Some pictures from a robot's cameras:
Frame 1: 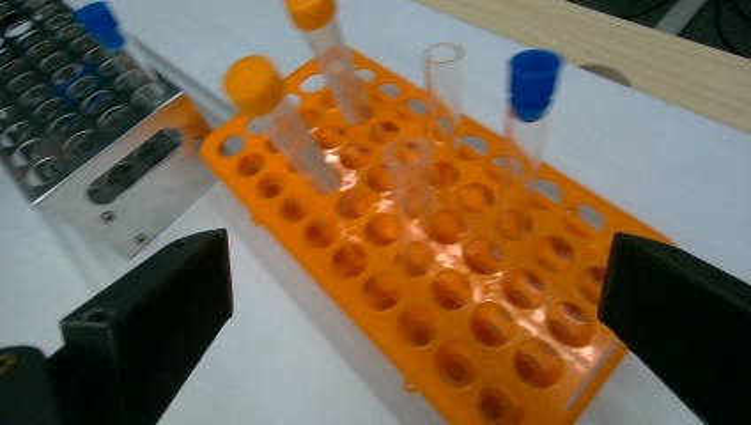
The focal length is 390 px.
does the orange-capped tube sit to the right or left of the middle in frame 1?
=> Left
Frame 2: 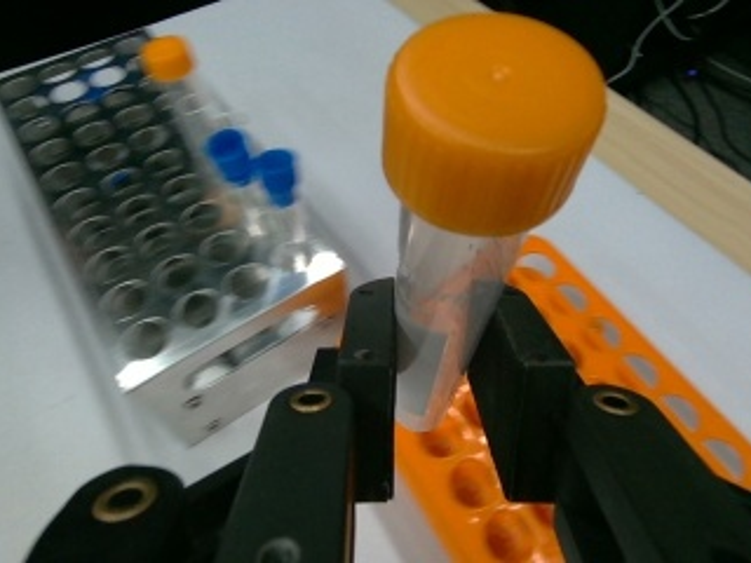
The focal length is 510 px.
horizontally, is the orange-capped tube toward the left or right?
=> Right
